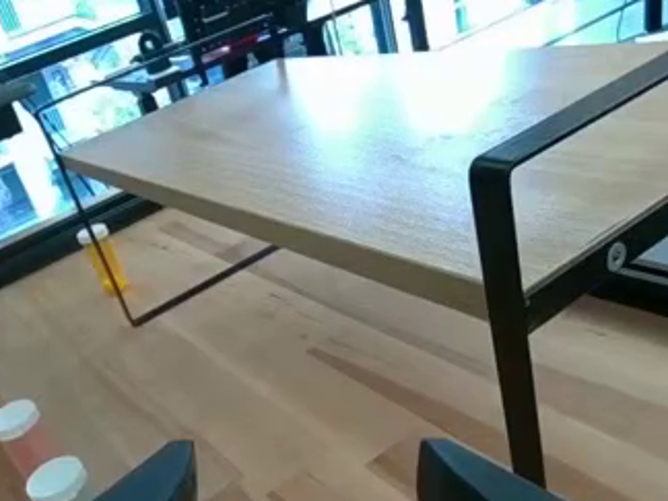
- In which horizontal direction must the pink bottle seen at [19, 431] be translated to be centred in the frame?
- Right
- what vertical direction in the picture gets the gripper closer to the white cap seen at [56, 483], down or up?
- Down
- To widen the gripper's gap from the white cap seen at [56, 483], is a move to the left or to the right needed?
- Right
